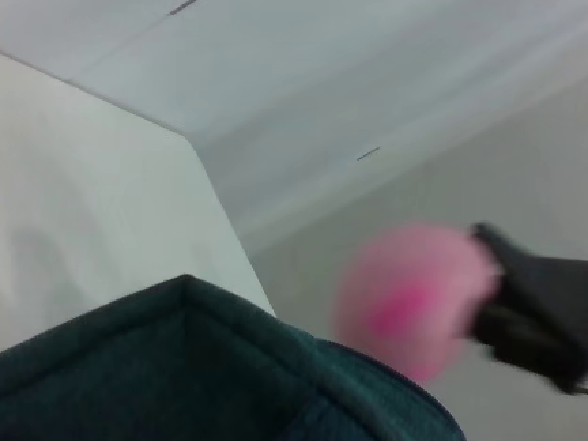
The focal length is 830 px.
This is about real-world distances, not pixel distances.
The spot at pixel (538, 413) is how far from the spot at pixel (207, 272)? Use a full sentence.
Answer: The straight-line distance between the spot at pixel (207, 272) and the spot at pixel (538, 413) is 108 centimetres.
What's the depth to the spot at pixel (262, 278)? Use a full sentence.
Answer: The range from the camera to the spot at pixel (262, 278) is 169 centimetres.
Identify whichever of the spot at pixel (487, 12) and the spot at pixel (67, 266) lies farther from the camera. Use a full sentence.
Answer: As for the spot at pixel (487, 12) and the spot at pixel (67, 266), the farther away is the spot at pixel (487, 12).
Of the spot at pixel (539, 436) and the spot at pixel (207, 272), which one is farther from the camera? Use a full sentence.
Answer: From the camera's viewpoint, the farther of the spot at pixel (207, 272) and the spot at pixel (539, 436) is the spot at pixel (539, 436).
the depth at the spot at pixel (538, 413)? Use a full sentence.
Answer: Seen from the camera, the spot at pixel (538, 413) lies at a depth of 163 centimetres.
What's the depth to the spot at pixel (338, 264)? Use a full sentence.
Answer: The image puts the spot at pixel (338, 264) at a depth of 166 centimetres.
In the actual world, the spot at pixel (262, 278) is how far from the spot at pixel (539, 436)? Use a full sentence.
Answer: distance from the spot at pixel (262, 278) to the spot at pixel (539, 436) is roughly 63 centimetres
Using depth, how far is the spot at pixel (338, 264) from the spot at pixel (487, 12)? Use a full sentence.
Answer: The actual distance between the spot at pixel (338, 264) and the spot at pixel (487, 12) is close to 78 centimetres.
